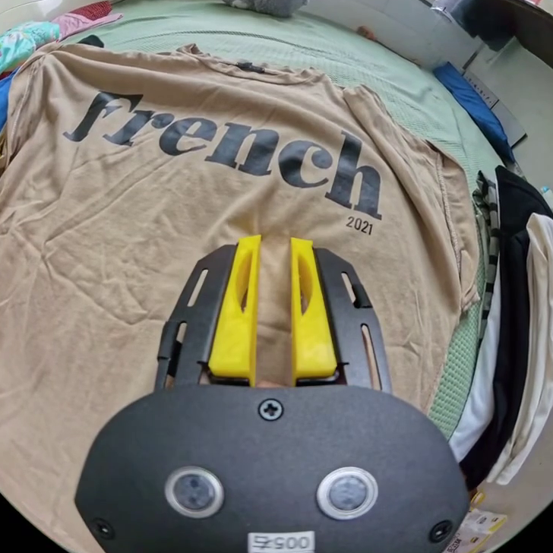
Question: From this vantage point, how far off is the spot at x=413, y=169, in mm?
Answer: Maybe 207 millimeters.

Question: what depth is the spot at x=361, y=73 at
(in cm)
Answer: About 30.1 centimeters.

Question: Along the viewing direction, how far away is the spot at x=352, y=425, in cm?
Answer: Roughly 4.5 centimeters from the viewpoint.

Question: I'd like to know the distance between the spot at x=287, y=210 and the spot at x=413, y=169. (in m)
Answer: It comes to 0.184 meters.

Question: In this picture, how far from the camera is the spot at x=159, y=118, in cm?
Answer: Looks like 16.7 centimeters.

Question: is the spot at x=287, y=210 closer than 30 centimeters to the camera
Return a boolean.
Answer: True

